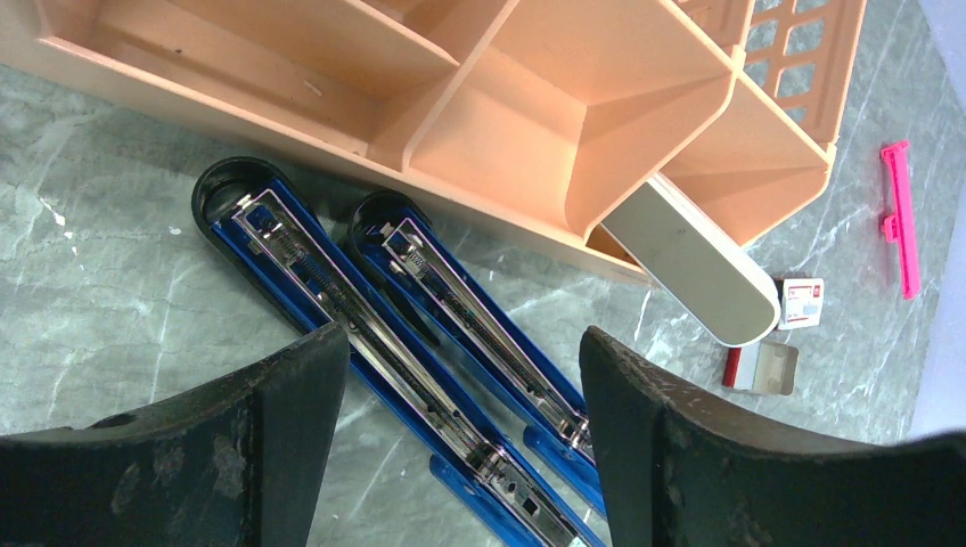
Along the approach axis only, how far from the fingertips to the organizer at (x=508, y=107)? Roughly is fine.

8 cm

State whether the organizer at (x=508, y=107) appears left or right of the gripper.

right

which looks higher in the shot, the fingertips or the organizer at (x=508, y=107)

the organizer at (x=508, y=107)

